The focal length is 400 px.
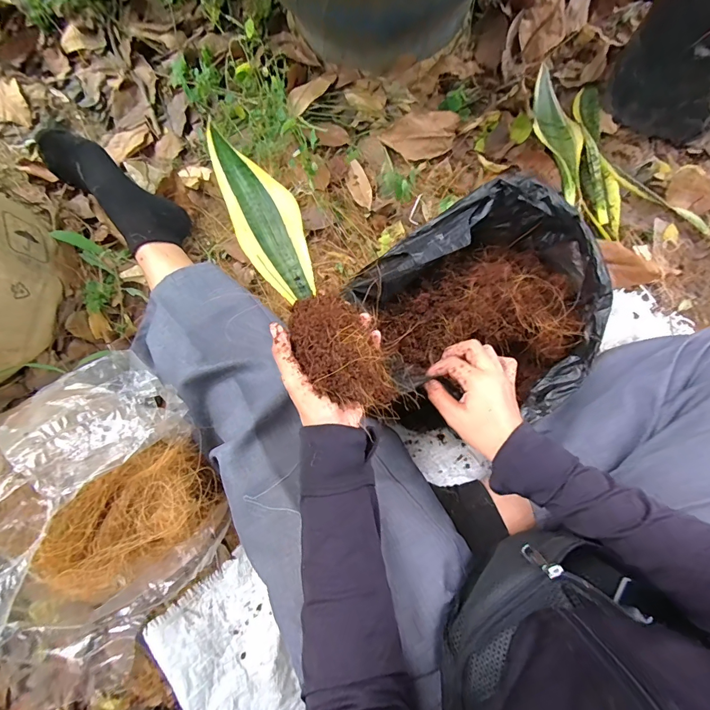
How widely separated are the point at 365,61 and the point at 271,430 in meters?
0.608

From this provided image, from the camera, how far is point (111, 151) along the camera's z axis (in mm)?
693

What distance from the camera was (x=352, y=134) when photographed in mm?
647

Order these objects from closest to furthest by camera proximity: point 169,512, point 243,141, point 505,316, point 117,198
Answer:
point 169,512 → point 505,316 → point 117,198 → point 243,141

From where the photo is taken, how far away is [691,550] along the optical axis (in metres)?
0.310

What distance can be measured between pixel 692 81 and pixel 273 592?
0.825 meters

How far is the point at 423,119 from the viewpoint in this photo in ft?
2.066

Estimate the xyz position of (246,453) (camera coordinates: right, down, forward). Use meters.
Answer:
(-0.111, 0.100, 0.404)

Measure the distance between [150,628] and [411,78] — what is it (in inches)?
34.90

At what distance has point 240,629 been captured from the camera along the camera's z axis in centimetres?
50.0

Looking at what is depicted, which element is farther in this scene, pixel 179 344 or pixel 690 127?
pixel 690 127

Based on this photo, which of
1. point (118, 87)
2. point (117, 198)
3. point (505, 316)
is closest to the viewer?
point (505, 316)

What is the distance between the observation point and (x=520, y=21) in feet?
2.080

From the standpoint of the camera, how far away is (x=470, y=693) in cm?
31.4

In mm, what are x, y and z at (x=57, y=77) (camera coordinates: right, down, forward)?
(-560, -523, 746)

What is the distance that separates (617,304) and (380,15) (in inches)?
20.20

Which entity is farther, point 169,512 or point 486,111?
point 486,111

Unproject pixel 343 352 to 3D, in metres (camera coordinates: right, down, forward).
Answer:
(-0.010, -0.002, 0.344)

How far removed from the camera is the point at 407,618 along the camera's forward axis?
36.8cm

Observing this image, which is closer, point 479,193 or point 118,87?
point 479,193

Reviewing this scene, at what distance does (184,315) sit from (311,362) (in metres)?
0.247

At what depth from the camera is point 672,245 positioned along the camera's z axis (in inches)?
23.12

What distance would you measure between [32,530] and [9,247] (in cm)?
38.5
